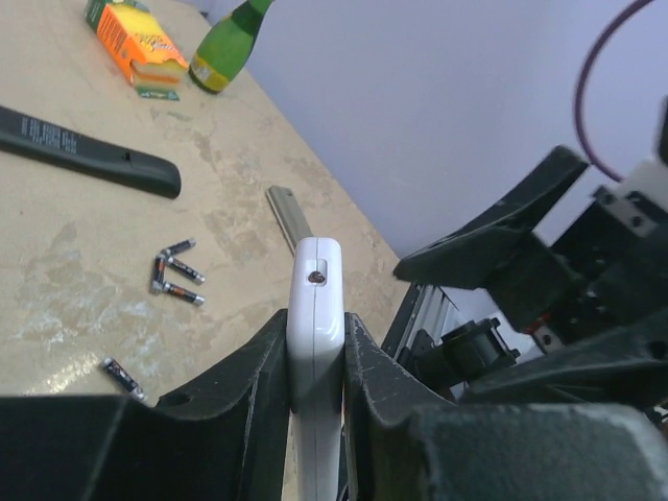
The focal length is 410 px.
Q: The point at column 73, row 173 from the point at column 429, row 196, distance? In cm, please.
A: 60.9cm
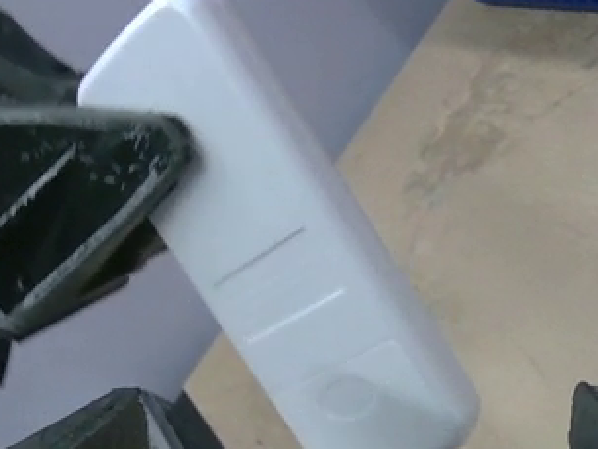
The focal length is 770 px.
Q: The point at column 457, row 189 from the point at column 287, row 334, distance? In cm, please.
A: 37.7cm
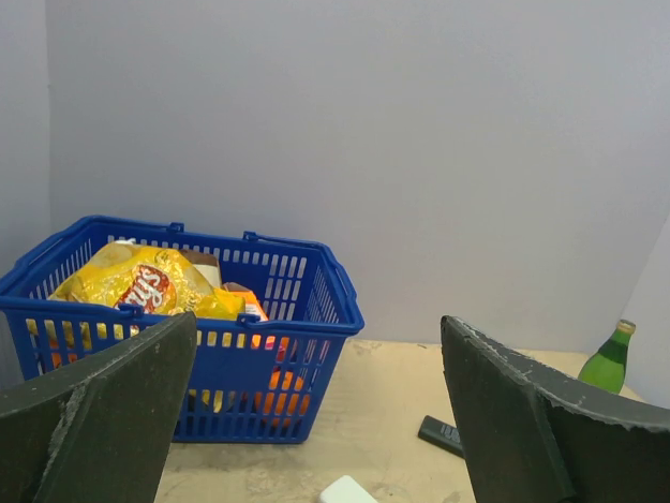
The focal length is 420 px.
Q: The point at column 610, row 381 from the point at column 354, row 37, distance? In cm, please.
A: 73.6cm
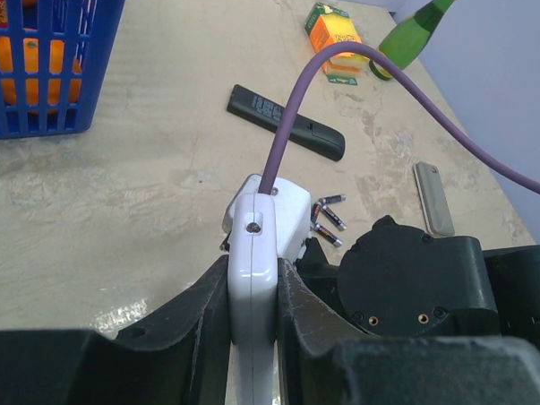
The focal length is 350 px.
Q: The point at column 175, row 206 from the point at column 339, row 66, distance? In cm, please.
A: 39.3cm
